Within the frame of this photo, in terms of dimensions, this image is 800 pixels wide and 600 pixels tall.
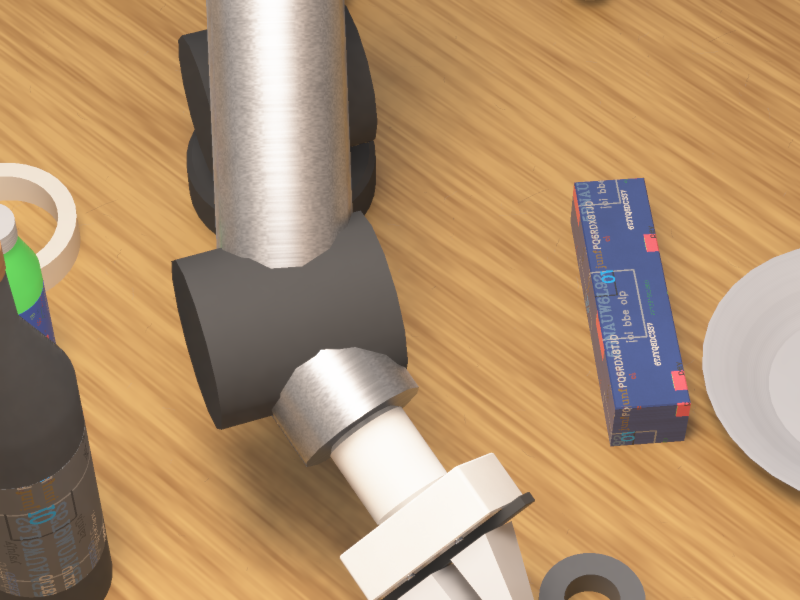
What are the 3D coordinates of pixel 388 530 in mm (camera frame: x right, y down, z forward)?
(-6, 118, 1150)

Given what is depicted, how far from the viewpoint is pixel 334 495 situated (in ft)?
4.390

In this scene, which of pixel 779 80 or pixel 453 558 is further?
pixel 779 80

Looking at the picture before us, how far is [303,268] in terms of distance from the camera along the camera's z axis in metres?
1.154

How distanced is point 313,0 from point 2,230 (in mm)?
246

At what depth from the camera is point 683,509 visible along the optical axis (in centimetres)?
133.2

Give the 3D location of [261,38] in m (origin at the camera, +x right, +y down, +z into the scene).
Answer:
(-0.071, -0.133, 1.147)

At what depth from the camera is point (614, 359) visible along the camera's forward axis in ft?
4.427

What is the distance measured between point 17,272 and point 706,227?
0.455 m

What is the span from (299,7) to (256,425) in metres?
0.317

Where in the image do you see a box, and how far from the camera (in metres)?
[629,313], 1.371 metres

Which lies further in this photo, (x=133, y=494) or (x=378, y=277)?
(x=133, y=494)

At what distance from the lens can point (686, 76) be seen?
1548 millimetres

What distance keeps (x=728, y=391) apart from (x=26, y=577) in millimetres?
435

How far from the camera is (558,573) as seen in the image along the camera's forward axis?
128.3 cm

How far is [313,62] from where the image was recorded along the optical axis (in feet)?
3.786

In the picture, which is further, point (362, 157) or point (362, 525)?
point (362, 157)

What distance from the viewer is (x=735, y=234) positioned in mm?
1461
